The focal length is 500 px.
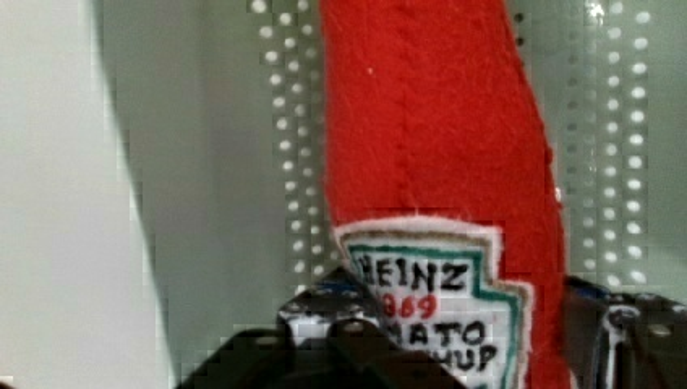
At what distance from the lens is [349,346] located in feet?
0.338

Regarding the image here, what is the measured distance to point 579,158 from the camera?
188 mm

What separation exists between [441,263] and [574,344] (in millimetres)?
45

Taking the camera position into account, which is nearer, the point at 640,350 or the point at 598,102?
the point at 640,350

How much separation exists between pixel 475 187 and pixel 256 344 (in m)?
0.064

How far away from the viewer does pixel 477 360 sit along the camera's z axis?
0.133m

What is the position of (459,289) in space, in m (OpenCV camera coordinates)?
(0.028, 0.026, 0.129)

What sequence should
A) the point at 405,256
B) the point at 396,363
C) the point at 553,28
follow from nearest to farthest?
the point at 396,363 < the point at 405,256 < the point at 553,28

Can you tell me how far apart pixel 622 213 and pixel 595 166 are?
0.021 metres

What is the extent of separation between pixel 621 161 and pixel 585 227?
0.091 feet

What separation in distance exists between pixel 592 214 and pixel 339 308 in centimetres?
11.9

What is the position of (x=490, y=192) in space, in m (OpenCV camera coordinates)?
(0.035, 0.001, 0.127)

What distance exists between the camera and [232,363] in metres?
0.096

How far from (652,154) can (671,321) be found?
9.0 cm

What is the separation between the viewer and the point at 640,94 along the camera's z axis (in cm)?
18.3

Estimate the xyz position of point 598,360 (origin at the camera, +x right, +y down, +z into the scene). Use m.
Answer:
(0.061, 0.042, 0.123)

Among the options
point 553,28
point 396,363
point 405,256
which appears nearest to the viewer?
point 396,363

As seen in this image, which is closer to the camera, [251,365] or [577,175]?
[251,365]

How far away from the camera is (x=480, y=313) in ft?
0.429

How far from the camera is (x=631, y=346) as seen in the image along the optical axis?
11.0 centimetres

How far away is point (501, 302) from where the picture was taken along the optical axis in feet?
0.430

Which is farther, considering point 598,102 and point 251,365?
point 598,102

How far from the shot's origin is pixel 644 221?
190 millimetres
